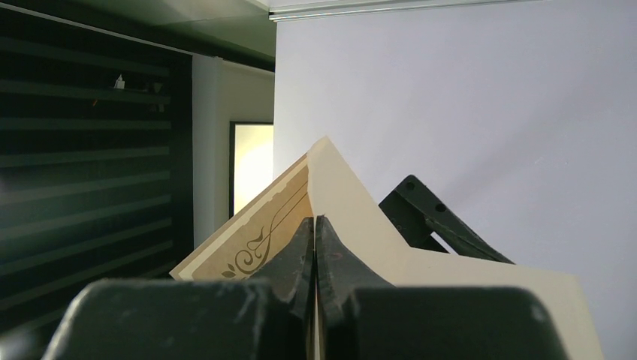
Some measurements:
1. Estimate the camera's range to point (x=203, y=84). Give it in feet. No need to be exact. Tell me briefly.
Somewhere near 7 ft.
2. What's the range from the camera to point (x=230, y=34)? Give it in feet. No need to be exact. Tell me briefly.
6 ft.
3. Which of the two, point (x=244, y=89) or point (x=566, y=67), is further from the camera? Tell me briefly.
The farther one is point (x=244, y=89).
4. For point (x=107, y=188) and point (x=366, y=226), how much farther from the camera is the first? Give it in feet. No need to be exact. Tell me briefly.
That's about 5 ft.
